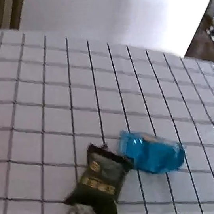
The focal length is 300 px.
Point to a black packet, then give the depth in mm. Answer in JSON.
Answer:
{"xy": [100, 180], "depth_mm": 294}

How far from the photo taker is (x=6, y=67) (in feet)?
1.376

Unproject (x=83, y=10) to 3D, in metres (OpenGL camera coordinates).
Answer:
(-0.088, 0.389, -1.148)

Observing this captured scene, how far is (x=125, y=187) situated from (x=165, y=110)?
16.0cm

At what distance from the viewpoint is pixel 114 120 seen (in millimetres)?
398

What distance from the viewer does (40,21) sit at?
114.3 centimetres

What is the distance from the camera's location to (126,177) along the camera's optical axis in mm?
336

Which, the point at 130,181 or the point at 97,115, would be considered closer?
the point at 130,181

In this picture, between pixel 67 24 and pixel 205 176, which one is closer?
pixel 205 176

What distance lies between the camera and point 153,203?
319 millimetres

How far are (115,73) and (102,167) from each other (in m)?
0.212

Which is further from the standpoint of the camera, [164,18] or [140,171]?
[164,18]

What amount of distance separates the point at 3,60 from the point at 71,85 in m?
0.113

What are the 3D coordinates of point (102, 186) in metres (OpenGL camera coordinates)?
(-0.004, -0.079, -0.290)

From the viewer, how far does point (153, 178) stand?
0.346 metres

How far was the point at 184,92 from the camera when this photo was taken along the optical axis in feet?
1.625

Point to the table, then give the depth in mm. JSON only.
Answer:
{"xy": [41, 91], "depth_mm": 402}

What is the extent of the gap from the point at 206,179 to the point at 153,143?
10.2cm

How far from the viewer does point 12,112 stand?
36.2cm

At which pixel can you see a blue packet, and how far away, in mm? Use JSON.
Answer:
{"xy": [150, 152], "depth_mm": 331}
